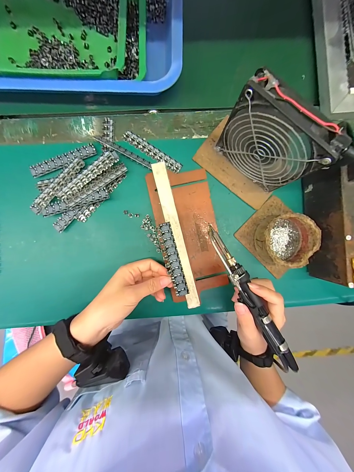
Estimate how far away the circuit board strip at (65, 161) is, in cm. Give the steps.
Edge pixels: (31, 172), (95, 148)
Physical size ≈ 11.2 cm
Size in pixels = √((95 - 31)² + (172 - 148)²) = 68 px
Focal length ≈ 160 px
Distance = focal length · physical size / size in pixels = 160 · 11.2 / 68 = 26.4 cm
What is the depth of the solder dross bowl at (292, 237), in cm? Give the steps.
Edge pixels: (255, 235), (321, 235)
Physical size ≈ 10.6 cm
Size in pixels = 321 - 255 = 66 px
Distance = focal length · physical size / size in pixels = 160 · 10.6 / 66 = 25.7 cm
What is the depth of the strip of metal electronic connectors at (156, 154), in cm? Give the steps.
Edge pixels: (124, 133), (180, 170)
Physical size ≈ 11.4 cm
Size in pixels = √((180 - 124)² + (170 - 133)²) = 67 px
Distance = focal length · physical size / size in pixels = 160 · 11.4 / 67 = 27.2 cm
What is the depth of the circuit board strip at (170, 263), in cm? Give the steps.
Edge pixels: (161, 223), (181, 295)
Physical size ≈ 11.0 cm
Size in pixels = √((181 - 161)² + (295 - 223)²) = 75 px
Distance = focal length · physical size / size in pixels = 160 · 11.0 / 75 = 23.5 cm
